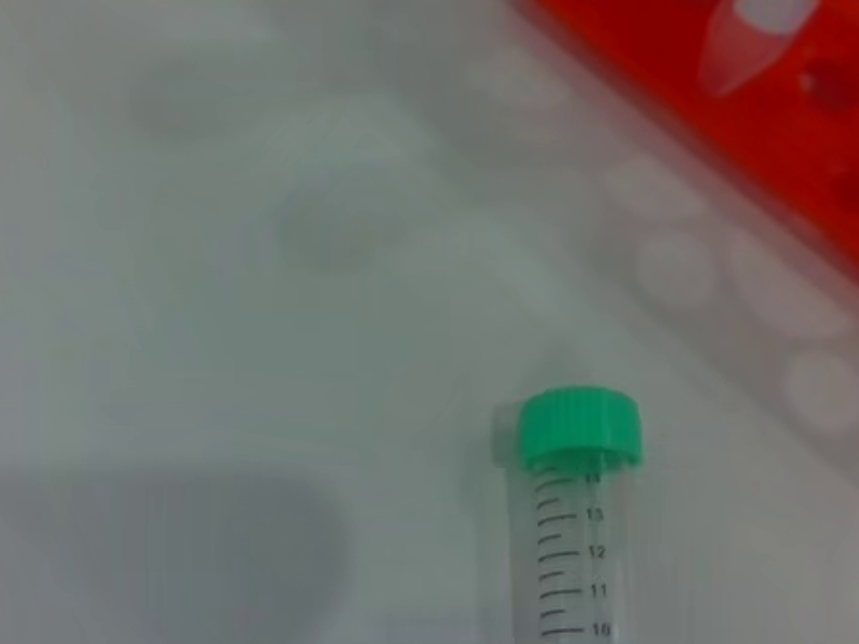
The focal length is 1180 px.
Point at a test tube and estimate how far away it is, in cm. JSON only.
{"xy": [579, 434], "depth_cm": 20.0}
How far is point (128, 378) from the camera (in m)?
0.21
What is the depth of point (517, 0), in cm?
25.6
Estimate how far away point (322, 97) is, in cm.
24.0
